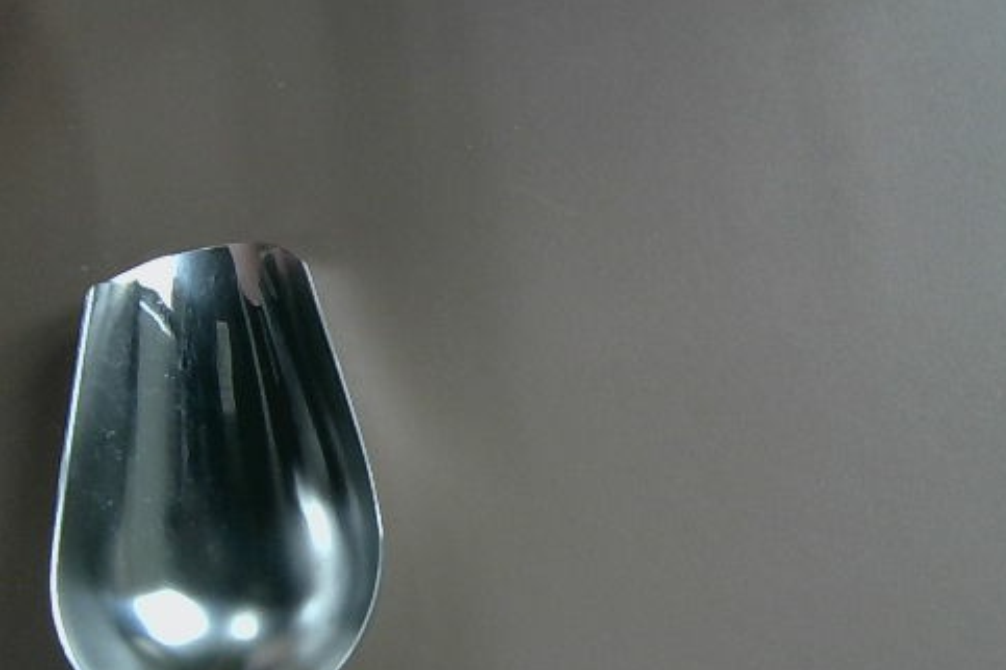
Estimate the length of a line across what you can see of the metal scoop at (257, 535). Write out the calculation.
Real span ~ 9.7 cm
Opposite edges: (53, 535), (382, 535)
Apparent span = 382 - 53 = 329 px
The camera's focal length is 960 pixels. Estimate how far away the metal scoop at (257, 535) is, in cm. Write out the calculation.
Distance = focal length * real span / apparent span = 960 * 9.7 / 329 = 28.3 cm
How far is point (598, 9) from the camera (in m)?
0.321
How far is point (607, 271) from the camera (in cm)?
31.9
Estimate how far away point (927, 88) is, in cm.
31.9
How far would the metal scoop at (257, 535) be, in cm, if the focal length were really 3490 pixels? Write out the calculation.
Distance = focal length * real span / apparent span = 3490 * 9.7 / 329 = 102.9 cm
